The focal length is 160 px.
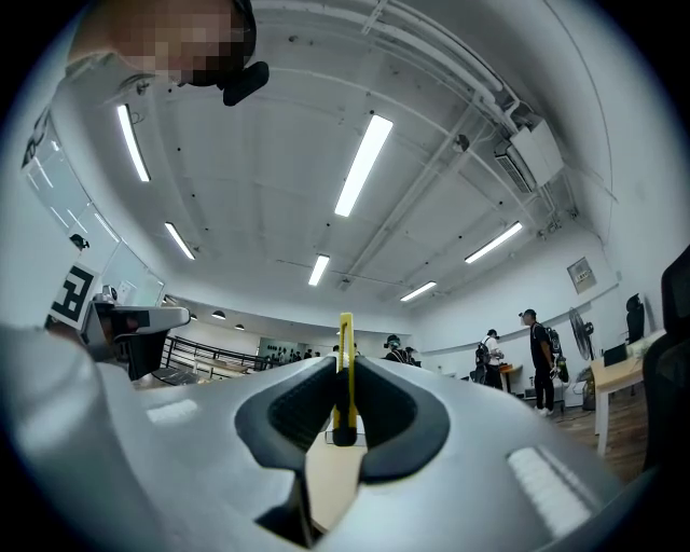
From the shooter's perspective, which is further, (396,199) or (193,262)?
(193,262)

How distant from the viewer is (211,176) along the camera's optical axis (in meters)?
2.240

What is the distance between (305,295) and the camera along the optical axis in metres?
4.892

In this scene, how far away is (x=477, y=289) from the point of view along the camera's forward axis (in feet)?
12.251

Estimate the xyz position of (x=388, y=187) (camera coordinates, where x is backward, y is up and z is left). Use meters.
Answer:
(-2.465, 1.474, -0.727)

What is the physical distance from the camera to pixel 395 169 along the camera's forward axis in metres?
2.201

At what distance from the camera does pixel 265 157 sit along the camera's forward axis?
2110mm

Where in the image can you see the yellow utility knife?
[345,372]

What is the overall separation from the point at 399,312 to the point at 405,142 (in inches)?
209.89

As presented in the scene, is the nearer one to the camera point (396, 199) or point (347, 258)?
point (396, 199)

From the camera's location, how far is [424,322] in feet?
17.616

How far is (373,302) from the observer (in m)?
5.676

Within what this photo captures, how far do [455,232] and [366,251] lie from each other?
6.537 ft

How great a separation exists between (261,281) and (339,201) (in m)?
3.796

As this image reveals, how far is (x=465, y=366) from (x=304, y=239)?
5.557 meters

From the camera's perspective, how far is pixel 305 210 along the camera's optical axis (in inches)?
119.55

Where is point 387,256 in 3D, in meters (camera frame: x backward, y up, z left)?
(-3.833, 0.470, -1.028)
